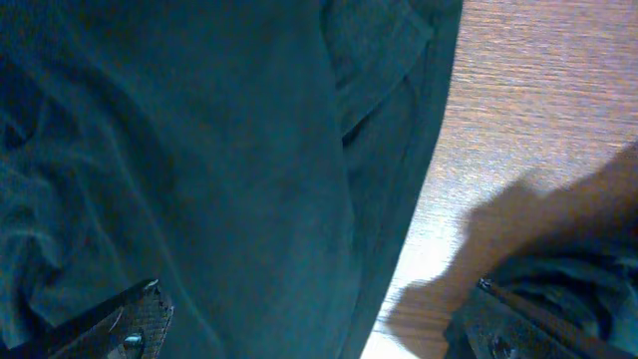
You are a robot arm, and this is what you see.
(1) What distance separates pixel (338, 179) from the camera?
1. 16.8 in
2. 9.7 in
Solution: 2
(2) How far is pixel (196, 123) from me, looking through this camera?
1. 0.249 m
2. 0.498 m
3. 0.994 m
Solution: 1
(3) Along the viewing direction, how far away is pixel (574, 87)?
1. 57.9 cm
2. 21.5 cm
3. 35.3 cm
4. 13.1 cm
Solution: 2
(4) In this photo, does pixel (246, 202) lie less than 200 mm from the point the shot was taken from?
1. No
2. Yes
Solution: 1
